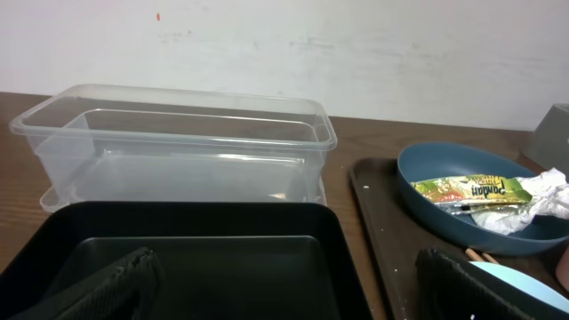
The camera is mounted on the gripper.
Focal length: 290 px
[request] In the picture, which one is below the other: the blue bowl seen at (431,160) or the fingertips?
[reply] The fingertips appear below the blue bowl seen at (431,160) in the picture.
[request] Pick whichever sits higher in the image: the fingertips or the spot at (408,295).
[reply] In the image, the fingertips appear higher than the spot at (408,295).
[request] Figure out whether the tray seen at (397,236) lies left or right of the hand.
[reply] Right, that's it.
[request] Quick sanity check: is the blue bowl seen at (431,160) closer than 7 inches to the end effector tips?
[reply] No.
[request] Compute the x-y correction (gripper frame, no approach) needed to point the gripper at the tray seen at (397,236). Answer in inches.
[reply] The gripper should go 5.1 inches right and 6.1 inches down.
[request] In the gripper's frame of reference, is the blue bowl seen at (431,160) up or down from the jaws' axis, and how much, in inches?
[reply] You'd move 4.9 inches down.
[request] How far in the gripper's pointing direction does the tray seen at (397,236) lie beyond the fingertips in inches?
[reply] Approximately 7.6 inches.
